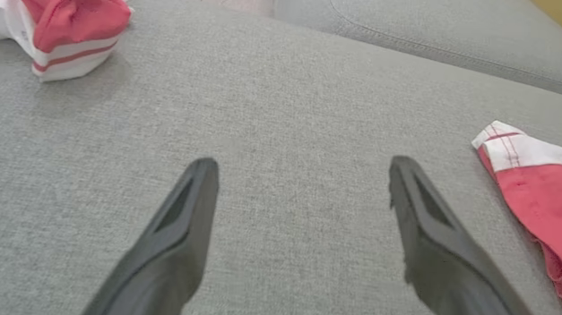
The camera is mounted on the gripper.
[request] What distance separates the spot at column 257, row 128 from the camera in centimetres? Leave out the unit.
[reply] 26.1
[request] What's the range from the camera to the spot at column 243, row 277 in centimetres? Leave out the unit.
[reply] 18.8
[request] Report the depth value at the spot at column 69, row 247. Report lengths in centimetres. Leave out the unit.
[reply] 18.0
[request] Which is at less depth: the spot at column 417, row 4 or the spot at column 109, row 214?
[reply] spot at column 109, row 214
